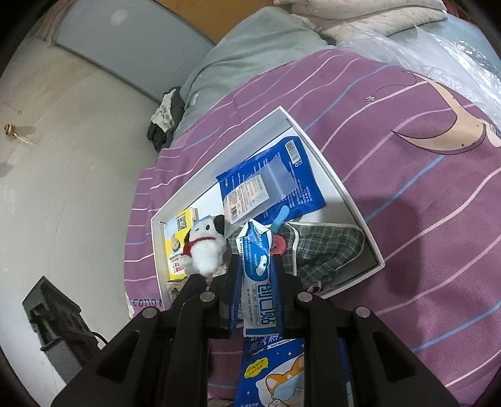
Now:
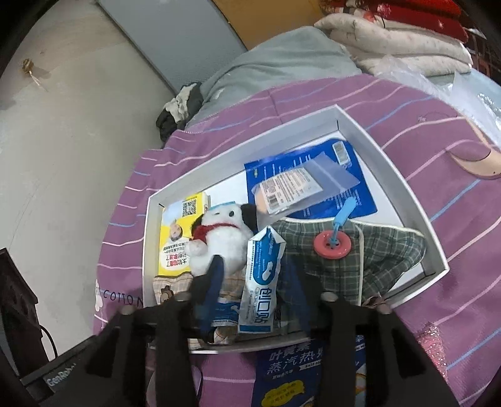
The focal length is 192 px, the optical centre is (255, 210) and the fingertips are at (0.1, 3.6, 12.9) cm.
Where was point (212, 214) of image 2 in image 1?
[194, 230]
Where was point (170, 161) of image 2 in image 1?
[162, 182]
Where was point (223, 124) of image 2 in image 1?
[198, 137]
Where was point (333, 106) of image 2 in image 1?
[277, 109]
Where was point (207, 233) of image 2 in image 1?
[191, 248]
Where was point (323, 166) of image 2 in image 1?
[274, 171]
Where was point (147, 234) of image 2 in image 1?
[155, 249]
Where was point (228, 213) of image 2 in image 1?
[204, 228]
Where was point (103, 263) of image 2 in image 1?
[128, 278]
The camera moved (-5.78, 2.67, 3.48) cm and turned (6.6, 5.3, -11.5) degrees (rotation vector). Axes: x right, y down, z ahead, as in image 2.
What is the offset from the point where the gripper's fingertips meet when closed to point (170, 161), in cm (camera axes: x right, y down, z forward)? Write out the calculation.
In image 1: (162, 182)
Lens distortion: too large to triangulate
Estimated depth: about 28.5 cm
Right of the camera: about -13.8 cm
Down from the camera: about -8.0 cm
From the fingertips = (right, down, depth) - fingertips = (-13.8, -8.0, 28.5) - (0.1, 3.6, 12.9) = (-13.9, -11.6, 15.6) cm
Between the fingers? no
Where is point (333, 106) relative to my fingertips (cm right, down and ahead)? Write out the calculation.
In image 1: (277, 109)
Lens distortion: too large to triangulate
Estimated depth: about 17.6 cm
Right of the camera: about 8.5 cm
Down from the camera: about -11.3 cm
From the fingertips = (right, down, depth) - fingertips = (8.5, -11.3, 17.6) - (0.1, 3.6, 12.9) = (8.4, -14.9, 4.7) cm
Between the fingers? no
